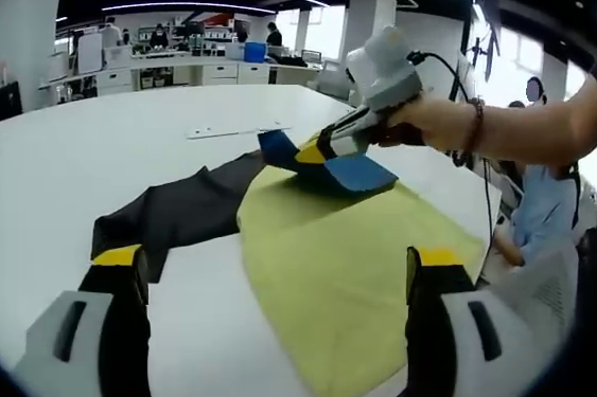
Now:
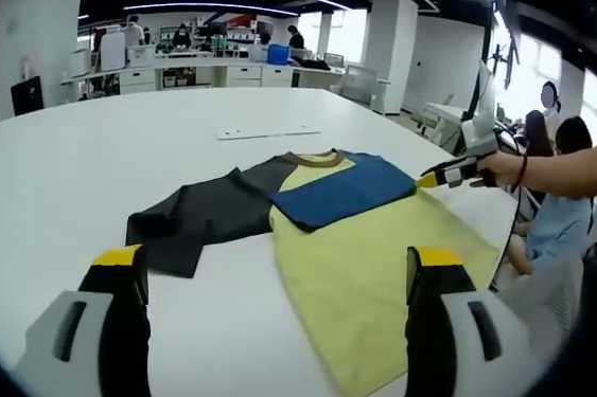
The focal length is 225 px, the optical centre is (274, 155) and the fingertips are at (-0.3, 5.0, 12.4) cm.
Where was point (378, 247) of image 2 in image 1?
[354, 245]
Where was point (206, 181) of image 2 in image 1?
[173, 182]
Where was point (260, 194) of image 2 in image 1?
[228, 193]
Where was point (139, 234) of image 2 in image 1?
[105, 238]
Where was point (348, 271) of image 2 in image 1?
[322, 272]
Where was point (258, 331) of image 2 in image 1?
[227, 339]
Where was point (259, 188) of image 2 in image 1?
[227, 188]
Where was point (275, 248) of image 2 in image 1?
[243, 249]
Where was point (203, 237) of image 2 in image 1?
[169, 240]
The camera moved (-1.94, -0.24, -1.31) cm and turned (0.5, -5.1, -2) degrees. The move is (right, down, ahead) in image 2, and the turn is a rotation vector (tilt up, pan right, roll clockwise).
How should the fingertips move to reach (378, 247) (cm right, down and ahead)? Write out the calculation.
Same point in image 1: (354, 245)
Lens distortion: too large to triangulate
Estimated depth: about 27.0 cm
Right of the camera: about 14.5 cm
Down from the camera: about 12.8 cm
From the fingertips = (right, down, depth) - fingertips = (14.5, 12.8, 27.0) - (-0.3, 5.0, 12.4) = (14.8, 7.8, 14.6) cm
Would the fingertips close on that exact spot? no
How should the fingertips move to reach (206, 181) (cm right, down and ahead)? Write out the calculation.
Same point in image 1: (173, 182)
Lens distortion: too large to triangulate
Estimated depth: about 36.6 cm
Right of the camera: about -11.5 cm
Down from the camera: about 4.4 cm
From the fingertips = (right, down, depth) - fingertips = (-11.5, 4.4, 36.6) - (-0.3, 5.0, 12.4) = (-11.2, -0.6, 24.2) cm
Would the fingertips close on that exact spot? no
